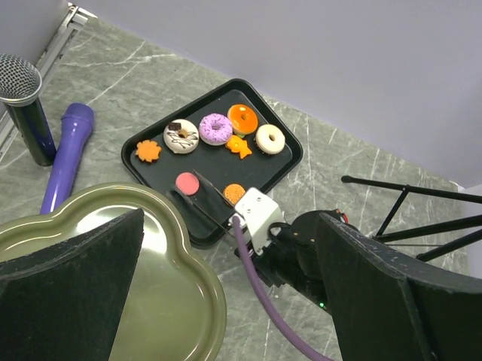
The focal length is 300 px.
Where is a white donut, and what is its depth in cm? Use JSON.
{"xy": [269, 138], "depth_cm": 65.6}
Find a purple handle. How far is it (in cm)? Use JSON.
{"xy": [68, 154], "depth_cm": 46.7}
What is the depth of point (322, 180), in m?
0.704
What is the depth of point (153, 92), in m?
0.600
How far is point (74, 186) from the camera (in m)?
0.484
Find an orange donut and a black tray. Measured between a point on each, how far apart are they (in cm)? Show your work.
Orange donut: at (242, 118), depth ~ 63.3 cm
Black tray: at (286, 162), depth ~ 67.7 cm
Difference in the image plane ~ 13.5 cm
Depth difference = 67.7 - 63.3 = 4.4 cm
Total distance = sqrt(difference in the image plane**2 + depth difference**2) = sqrt(13.5**2 + 4.4**2) = 14.2 cm
